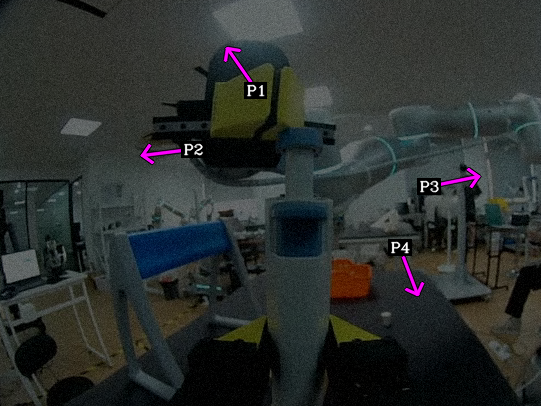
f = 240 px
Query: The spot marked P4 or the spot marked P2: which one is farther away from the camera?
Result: the spot marked P2
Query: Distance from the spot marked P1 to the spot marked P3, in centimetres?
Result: 652.7cm
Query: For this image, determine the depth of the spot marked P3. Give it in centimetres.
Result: 420.6cm
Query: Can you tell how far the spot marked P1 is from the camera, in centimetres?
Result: 16.3cm
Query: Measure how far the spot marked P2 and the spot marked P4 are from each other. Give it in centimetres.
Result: 571.1cm
